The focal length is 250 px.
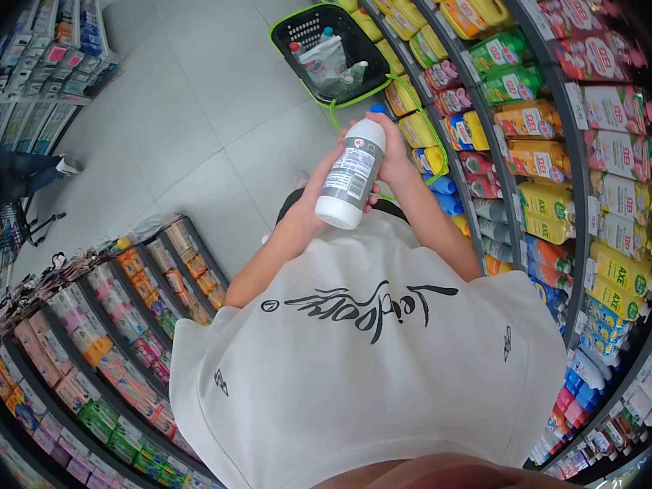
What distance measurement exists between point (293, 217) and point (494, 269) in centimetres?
106.6

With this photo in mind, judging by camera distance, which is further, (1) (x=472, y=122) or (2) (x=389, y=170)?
(1) (x=472, y=122)

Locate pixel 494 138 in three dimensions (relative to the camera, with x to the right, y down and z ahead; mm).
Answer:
(519, -330, 595)

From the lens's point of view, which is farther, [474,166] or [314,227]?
[474,166]

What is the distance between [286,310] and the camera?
255 mm

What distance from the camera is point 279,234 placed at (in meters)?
0.419

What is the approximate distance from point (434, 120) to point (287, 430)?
113.3cm

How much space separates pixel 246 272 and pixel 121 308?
770mm

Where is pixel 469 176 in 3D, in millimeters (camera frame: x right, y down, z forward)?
(605, -289, 903)

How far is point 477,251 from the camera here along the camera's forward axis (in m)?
1.127

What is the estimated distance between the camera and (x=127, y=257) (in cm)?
85.2

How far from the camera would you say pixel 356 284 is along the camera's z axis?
294mm

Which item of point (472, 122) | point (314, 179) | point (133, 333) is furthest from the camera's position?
point (133, 333)

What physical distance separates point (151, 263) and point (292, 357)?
1.153 meters

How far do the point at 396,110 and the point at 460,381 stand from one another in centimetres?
132.6

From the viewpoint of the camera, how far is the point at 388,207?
0.608 meters

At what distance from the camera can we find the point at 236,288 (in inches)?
16.42

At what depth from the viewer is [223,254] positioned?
150.3cm

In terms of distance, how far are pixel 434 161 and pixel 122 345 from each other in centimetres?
159.7

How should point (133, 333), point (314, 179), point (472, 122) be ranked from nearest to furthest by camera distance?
1. point (314, 179)
2. point (472, 122)
3. point (133, 333)

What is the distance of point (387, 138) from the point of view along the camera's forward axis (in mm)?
386

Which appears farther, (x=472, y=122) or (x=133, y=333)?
(x=133, y=333)

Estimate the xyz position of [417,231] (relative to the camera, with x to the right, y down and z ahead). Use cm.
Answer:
(16.1, -2.3, 42.3)
